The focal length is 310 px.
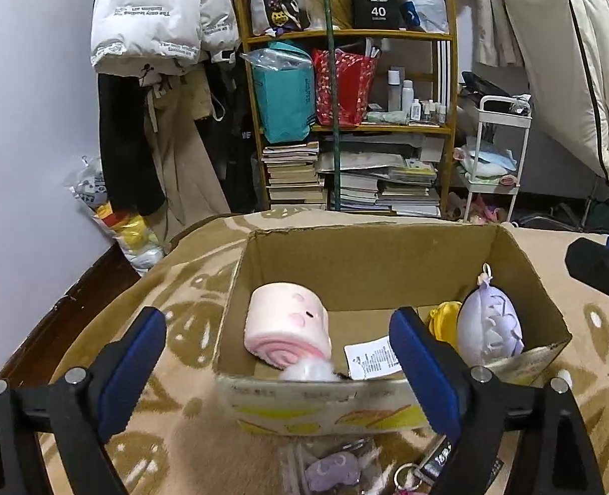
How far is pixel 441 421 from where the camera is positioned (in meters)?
0.070

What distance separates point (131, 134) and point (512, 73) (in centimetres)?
142.5

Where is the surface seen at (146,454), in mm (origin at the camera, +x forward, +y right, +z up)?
(206, -136, -192)

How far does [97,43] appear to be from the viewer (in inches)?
17.51

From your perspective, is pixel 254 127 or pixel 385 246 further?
pixel 254 127

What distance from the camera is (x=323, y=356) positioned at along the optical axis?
0.758 feet

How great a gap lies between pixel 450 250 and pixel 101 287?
46.97 inches

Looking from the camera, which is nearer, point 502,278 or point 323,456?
point 323,456

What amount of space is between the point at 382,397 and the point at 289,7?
104.3 cm

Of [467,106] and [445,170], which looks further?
[445,170]

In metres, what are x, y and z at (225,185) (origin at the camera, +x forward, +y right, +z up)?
(1.067, -0.283, 0.222)

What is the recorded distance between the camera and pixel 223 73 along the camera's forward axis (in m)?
0.987

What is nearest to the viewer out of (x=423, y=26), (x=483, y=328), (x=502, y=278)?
(x=483, y=328)

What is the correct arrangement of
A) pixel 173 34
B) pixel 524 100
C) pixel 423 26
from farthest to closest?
pixel 423 26 > pixel 524 100 > pixel 173 34

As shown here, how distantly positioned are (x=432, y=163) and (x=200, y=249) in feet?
3.016

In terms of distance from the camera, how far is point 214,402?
252 millimetres

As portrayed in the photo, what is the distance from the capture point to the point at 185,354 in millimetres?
304

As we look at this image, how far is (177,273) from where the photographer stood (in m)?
0.429

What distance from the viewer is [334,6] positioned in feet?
2.462

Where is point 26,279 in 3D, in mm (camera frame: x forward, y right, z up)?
(688, -884, -124)

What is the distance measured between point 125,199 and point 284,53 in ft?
2.221

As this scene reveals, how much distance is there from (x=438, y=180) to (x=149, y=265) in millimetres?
1127

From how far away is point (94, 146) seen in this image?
2.905ft
